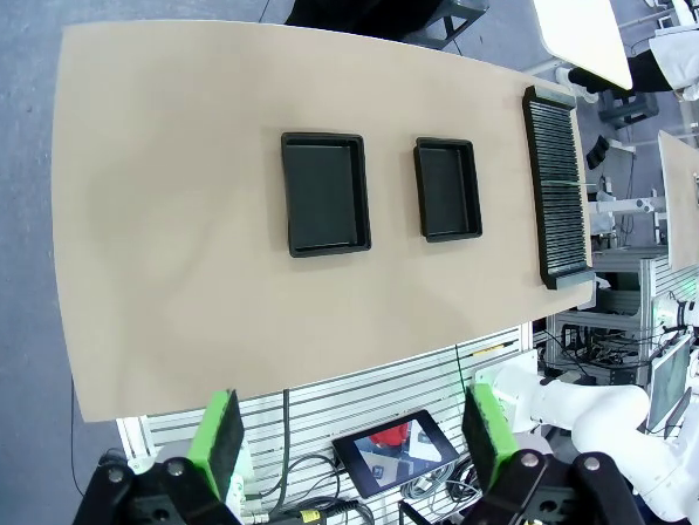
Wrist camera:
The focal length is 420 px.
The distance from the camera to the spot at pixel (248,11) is 56.3 in.
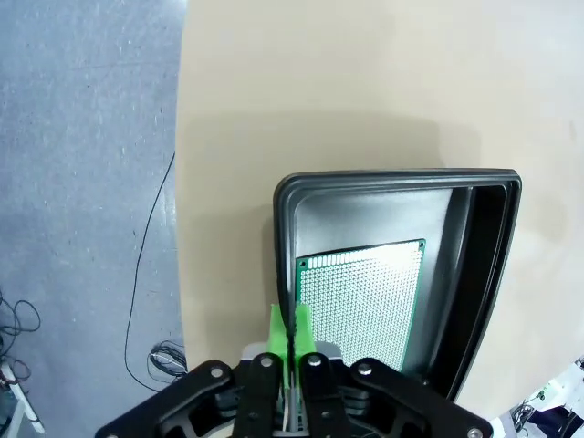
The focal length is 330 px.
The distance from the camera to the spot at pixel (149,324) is 43.7 in.
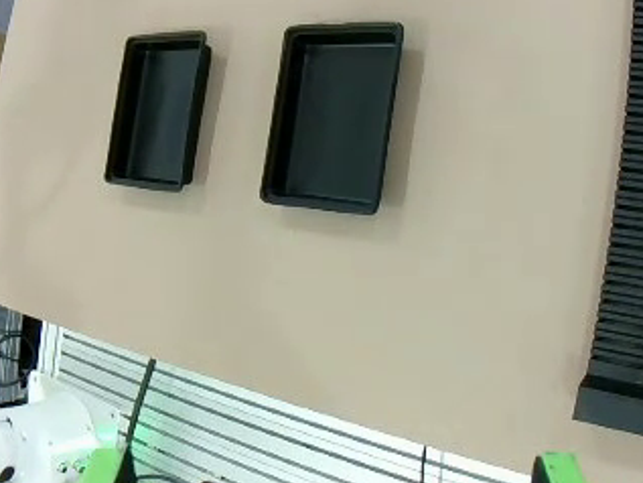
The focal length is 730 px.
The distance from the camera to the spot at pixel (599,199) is 23.7 in.
